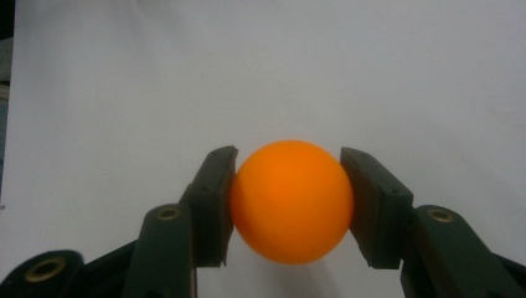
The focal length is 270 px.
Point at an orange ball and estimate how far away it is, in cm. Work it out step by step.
Pixel: (290, 195)
Edge pixels: (292, 140), (292, 263)
Apparent size = 263 - 140 = 123 px
Physical size ≈ 3.7 cm
Depth = focal length · physical size / apparent size = 270 · 3.7 / 123 = 8.1 cm
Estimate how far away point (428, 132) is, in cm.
17.9
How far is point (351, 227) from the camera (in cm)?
8.5
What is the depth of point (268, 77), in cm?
21.1
